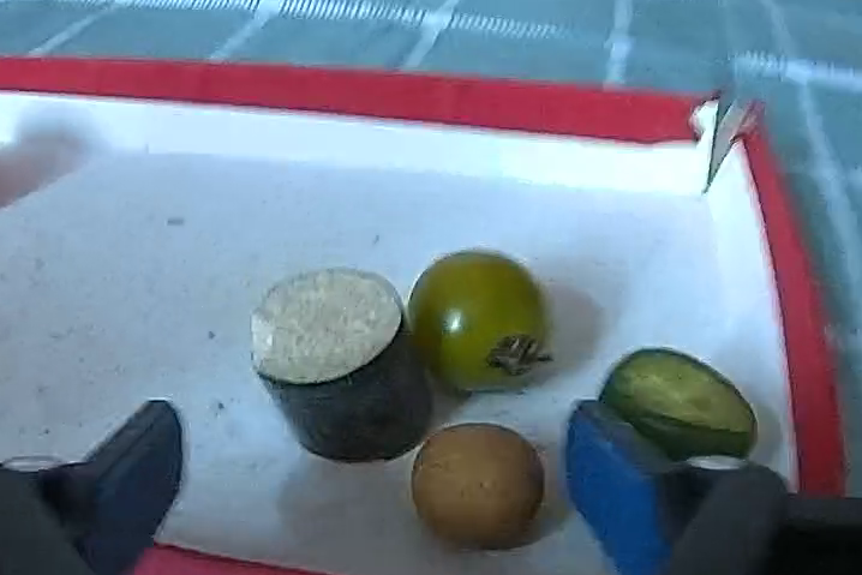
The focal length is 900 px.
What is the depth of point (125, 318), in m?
0.237
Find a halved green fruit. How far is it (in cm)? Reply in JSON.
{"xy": [680, 405], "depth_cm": 17.7}
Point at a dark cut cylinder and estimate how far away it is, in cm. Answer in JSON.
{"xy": [349, 366], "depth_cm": 17.8}
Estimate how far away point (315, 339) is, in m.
0.186
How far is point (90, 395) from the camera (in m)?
0.211
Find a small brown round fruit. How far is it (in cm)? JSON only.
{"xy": [478, 486], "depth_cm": 16.3}
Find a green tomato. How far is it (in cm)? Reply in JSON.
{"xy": [482, 321], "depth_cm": 19.6}
